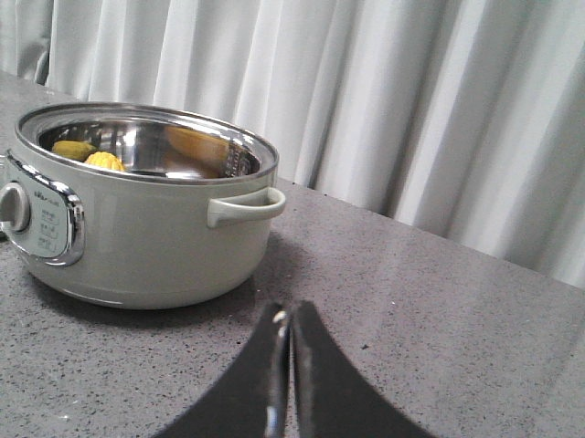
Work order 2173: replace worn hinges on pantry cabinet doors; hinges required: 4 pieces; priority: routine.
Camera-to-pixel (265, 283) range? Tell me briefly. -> Roughly 48.6 cm from the viewpoint.
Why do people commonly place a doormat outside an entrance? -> A doormat allows people to wipe dirt and moisture from their shoes before entering.
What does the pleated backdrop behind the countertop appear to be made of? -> White fabric
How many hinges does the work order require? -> The work order requires 4 hinges.
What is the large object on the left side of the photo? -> It is an electric cooking pot with a control dial on its front.
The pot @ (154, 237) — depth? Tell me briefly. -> Its depth is about 34.8 cm.
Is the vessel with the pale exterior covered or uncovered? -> Uncovered, with no lid on
